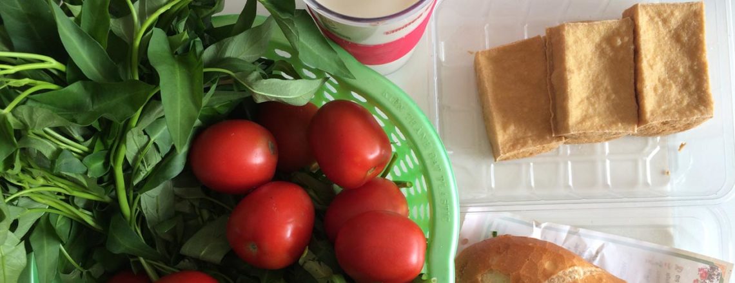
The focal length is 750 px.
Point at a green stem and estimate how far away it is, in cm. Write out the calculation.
Pixel: (120, 161)
Endpoints: (124, 216), (156, 87)
Span in the image = √((156 − 124)² + (216 − 87)²) = 133 px
Real span ≈ 6.9 cm
Depth = focal length × real span ÷ span in the image = 750 × 6.9 ÷ 133 = 38.9 cm
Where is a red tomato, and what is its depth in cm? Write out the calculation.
Pixel: (272, 225)
Endpoints: (241, 258), (304, 190)
Span in the image = √((304 − 241)² + (258 − 190)²) = 93 px
Real span ≈ 5.1 cm
Depth = focal length × real span ÷ span in the image = 750 × 5.1 ÷ 93 = 41.1 cm
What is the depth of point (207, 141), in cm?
42.3
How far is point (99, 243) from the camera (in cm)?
44.4
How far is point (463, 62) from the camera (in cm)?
58.6
